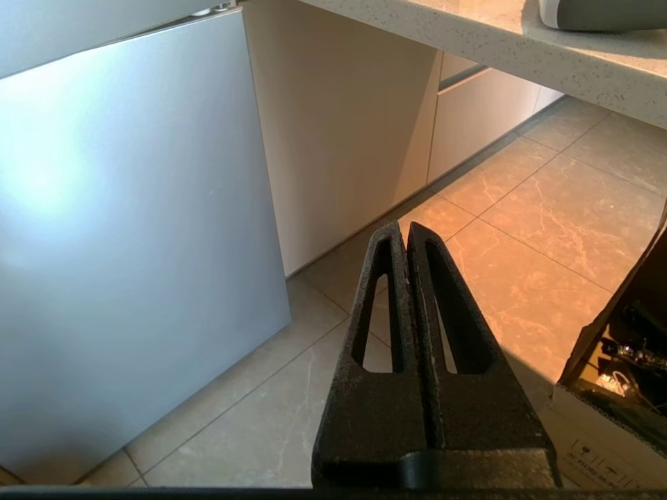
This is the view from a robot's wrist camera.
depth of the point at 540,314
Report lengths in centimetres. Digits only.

119.8

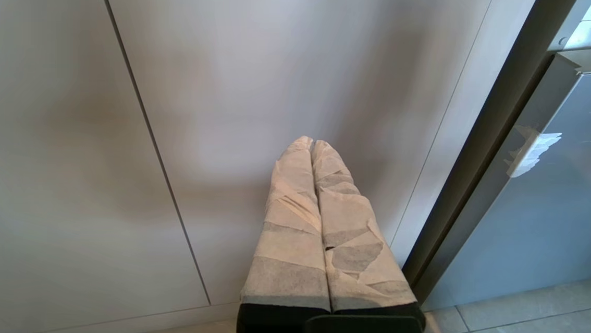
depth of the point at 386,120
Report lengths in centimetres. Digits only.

55.0

